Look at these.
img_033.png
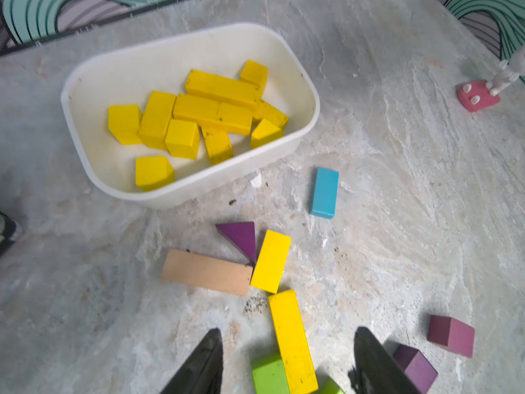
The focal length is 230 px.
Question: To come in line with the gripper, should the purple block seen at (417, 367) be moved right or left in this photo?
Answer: left

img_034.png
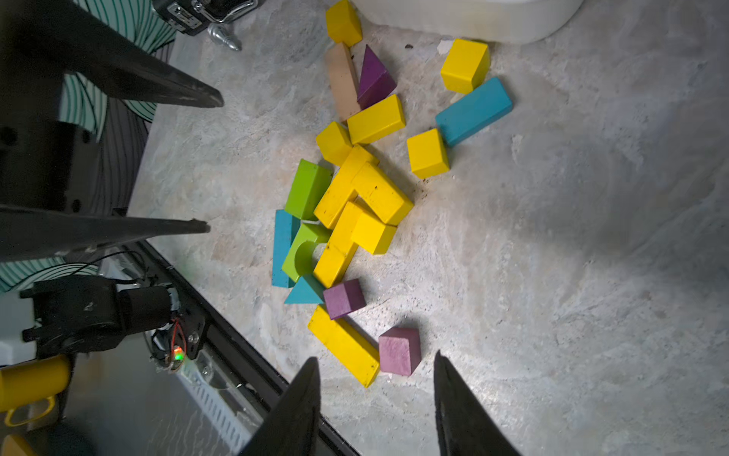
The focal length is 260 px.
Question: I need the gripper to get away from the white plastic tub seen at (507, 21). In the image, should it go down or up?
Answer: down

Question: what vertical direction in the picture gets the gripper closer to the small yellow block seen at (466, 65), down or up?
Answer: up

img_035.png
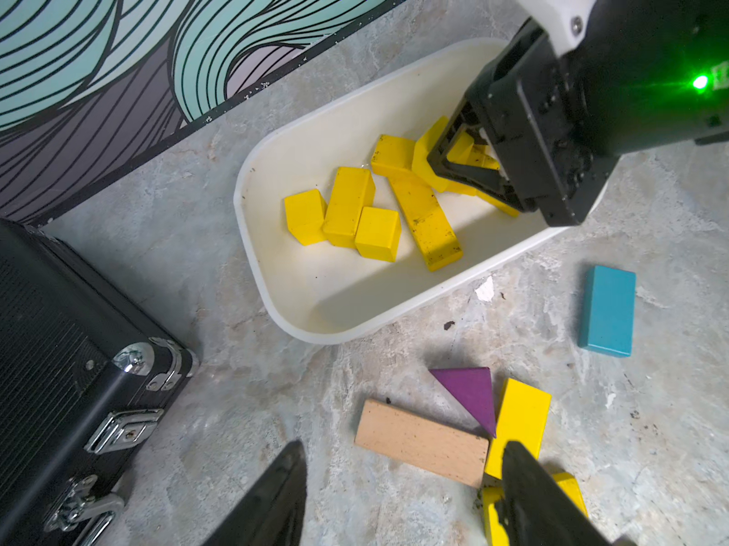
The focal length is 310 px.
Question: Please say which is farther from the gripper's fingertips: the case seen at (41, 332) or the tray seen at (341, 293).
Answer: the case

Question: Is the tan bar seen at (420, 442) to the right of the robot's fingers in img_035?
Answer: yes

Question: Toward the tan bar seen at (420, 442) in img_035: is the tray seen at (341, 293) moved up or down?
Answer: down

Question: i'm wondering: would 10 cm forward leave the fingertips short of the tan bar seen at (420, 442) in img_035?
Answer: no

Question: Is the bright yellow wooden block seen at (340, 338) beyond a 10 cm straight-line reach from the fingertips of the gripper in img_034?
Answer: yes

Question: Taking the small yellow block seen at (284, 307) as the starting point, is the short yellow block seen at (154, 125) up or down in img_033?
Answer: up

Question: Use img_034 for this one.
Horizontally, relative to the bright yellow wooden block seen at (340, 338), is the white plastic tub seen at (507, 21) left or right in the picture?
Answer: right

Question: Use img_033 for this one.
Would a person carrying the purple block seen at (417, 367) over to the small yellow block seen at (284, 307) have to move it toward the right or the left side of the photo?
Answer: left

